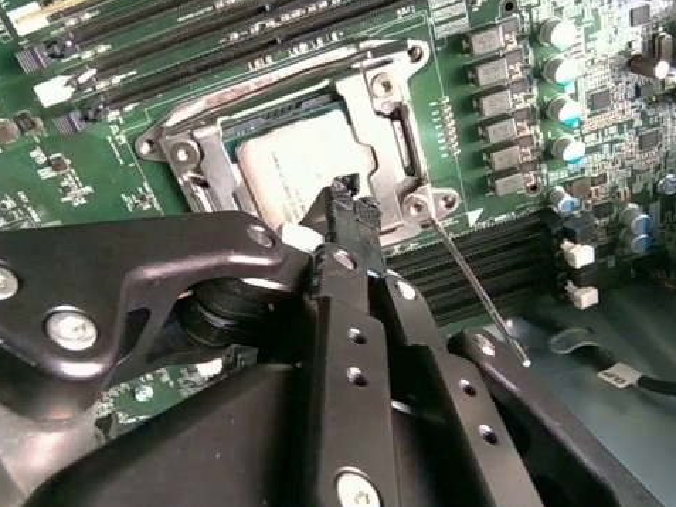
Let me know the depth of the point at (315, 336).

~9.3 cm

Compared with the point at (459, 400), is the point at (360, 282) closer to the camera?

Nope

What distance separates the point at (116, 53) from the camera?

~17.0 cm

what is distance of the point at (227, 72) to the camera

~17.9 cm

